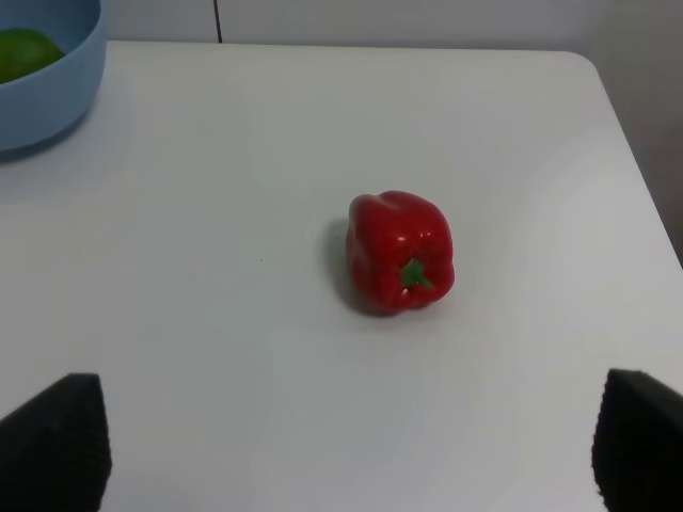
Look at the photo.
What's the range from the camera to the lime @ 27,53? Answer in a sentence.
The lime @ 27,53 sits about 51.8 cm away.
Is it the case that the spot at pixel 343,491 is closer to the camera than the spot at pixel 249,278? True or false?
True
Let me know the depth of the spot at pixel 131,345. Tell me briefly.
43.4 cm.
